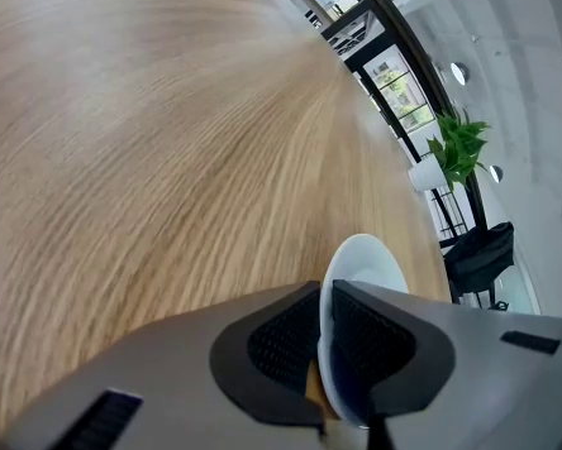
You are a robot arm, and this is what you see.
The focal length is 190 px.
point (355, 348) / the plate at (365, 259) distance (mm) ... 75
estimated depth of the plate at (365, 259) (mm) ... 146
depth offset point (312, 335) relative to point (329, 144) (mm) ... -83
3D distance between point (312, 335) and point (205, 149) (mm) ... 115
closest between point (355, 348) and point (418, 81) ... point (355, 348)
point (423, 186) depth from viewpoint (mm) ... 443
